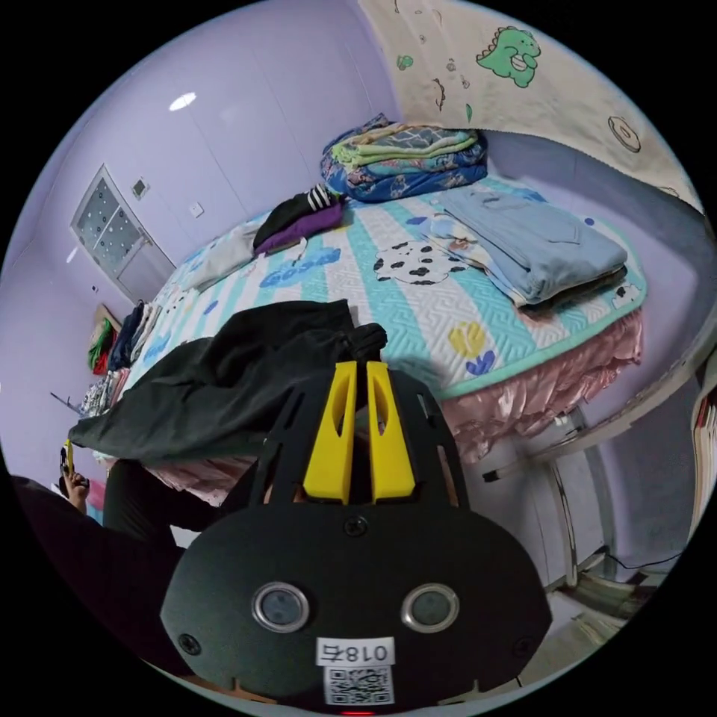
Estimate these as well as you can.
Prompt: How much distance separates the camera from the spot at pixel column 193, row 240 (centimetres)?
Response: 134.3 cm

Prompt: What's the distance from my viewpoint to the spot at pixel column 432, row 353 (centimetres)?
Response: 29.8 cm

Prompt: For this image, determine the depth of the spot at pixel column 412, row 320. Report lengths in centimetres.
Response: 32.4 cm

Prompt: Please report the distance between the lens and the spot at pixel column 254, row 281. Report lengths in centimetres.
Response: 61.3 cm

Prompt: Estimate the true distance between the spot at pixel column 496, row 353 and the spot at pixel column 412, row 320. Report lengths in centimetres.
Response: 14.0 cm

Prompt: The spot at pixel column 488, row 402 is less than 70 cm from camera, true? Return a boolean.
Response: True

